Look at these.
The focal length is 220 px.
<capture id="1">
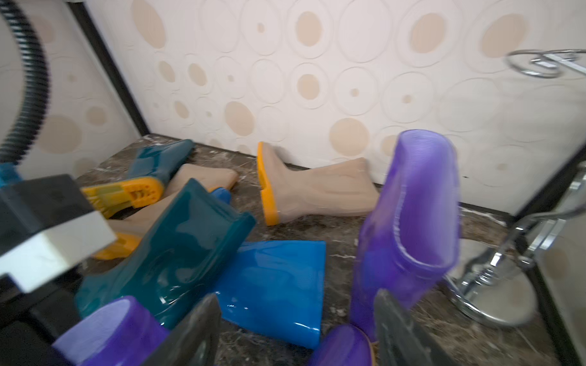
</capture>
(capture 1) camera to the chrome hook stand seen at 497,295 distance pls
349 millimeters
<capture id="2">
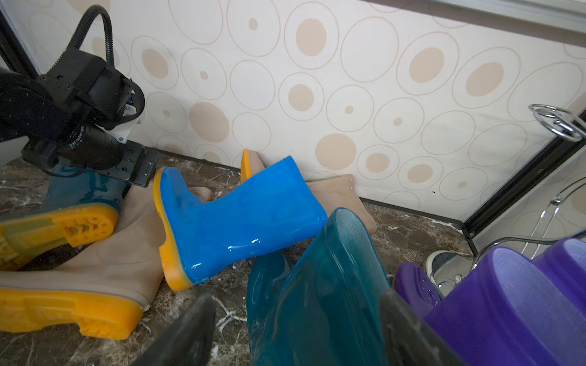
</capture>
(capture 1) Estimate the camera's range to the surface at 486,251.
400 millimeters
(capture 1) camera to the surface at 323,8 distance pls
413 millimeters
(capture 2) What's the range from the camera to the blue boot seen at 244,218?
387 millimeters
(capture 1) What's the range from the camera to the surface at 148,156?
634 millimeters
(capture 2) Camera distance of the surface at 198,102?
529 millimeters
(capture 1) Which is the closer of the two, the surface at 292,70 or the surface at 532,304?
The surface at 532,304
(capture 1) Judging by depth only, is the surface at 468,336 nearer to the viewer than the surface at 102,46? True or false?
True
